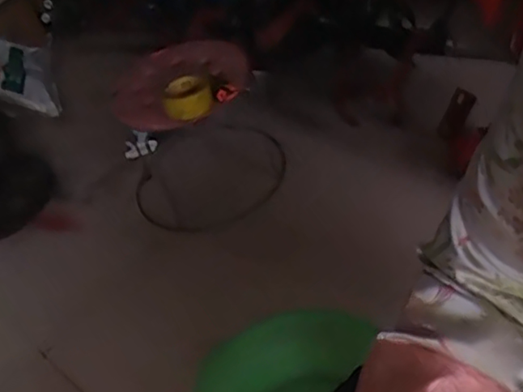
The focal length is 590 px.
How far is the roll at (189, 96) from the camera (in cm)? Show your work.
Edges: (162, 101), (216, 101)
True span ≈ 10.7 cm
Span in the image = 216 - 162 = 54 px
Distance = focal length · true span / span in the image = 590 · 10.7 / 54 = 116.9 cm
